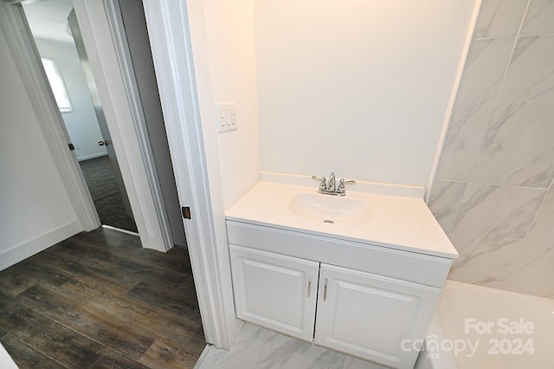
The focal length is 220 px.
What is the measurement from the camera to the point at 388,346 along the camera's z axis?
1.08 m

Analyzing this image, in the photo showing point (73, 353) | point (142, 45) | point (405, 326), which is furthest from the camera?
point (142, 45)

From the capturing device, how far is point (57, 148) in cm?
207

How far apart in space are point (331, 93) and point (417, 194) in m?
0.76

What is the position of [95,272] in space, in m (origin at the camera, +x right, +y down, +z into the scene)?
(-1.51, 0.73, 1.83)

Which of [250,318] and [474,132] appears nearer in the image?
[474,132]

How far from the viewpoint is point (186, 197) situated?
931mm

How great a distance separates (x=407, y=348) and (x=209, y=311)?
3.26ft

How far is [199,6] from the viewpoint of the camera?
2.47 ft

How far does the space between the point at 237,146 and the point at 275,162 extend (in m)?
0.37

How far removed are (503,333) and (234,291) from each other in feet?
4.81

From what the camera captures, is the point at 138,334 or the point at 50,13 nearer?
the point at 138,334

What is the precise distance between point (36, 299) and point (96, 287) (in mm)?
368

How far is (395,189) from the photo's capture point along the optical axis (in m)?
1.29

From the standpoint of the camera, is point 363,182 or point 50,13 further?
point 50,13

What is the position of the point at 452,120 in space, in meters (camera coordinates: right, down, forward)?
(0.86, -0.31, 1.08)

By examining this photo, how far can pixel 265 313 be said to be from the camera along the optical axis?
1.26 metres

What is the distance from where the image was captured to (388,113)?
1193 millimetres

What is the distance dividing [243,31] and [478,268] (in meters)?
1.88

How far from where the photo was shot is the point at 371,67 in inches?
45.1

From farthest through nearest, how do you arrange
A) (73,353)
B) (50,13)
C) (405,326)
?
(50,13) > (73,353) > (405,326)

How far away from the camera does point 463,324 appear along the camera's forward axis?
1.19 metres

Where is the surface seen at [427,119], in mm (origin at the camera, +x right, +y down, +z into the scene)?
(787, -338, 1151)
